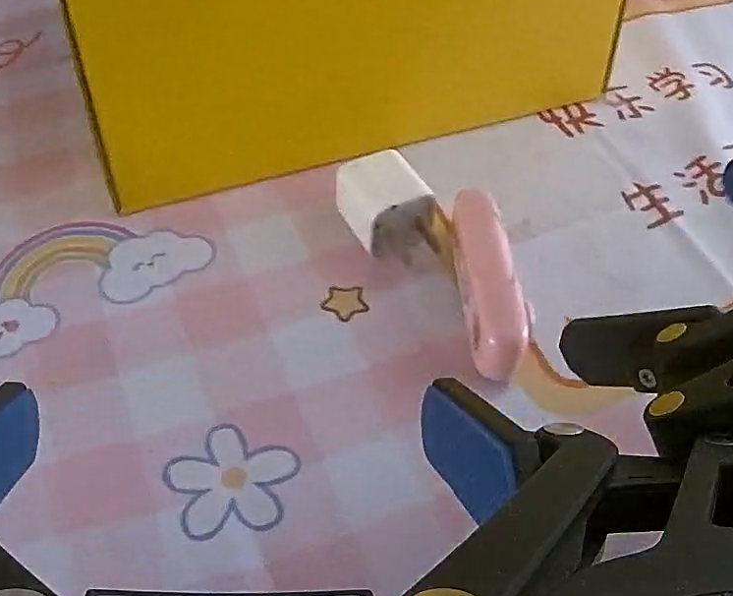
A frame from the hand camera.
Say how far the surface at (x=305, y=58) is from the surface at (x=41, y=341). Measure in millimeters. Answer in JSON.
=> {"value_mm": 139}
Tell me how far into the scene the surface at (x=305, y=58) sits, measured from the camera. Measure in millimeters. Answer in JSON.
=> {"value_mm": 256}
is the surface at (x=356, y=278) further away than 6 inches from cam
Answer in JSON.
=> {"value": true}
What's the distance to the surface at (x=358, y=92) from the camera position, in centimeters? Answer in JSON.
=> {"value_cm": 27.8}
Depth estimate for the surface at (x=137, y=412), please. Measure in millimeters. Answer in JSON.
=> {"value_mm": 224}
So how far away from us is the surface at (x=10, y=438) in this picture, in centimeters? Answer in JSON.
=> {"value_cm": 11.7}
